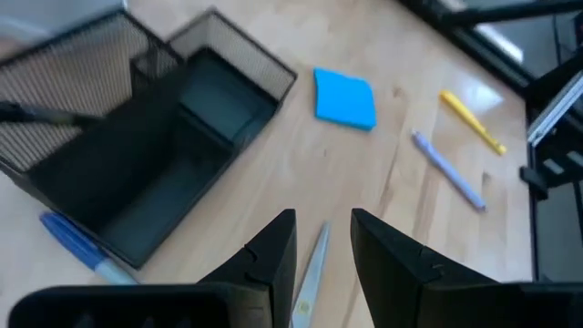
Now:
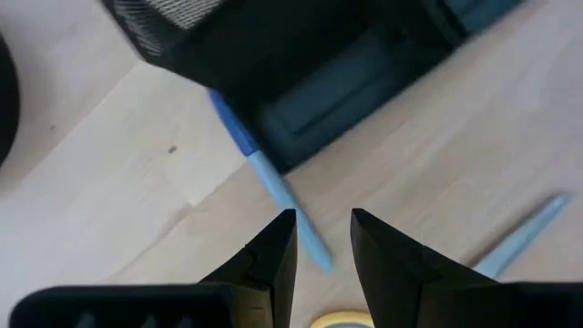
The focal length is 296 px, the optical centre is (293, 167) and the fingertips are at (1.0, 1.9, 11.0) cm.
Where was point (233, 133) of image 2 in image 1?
[72, 248]
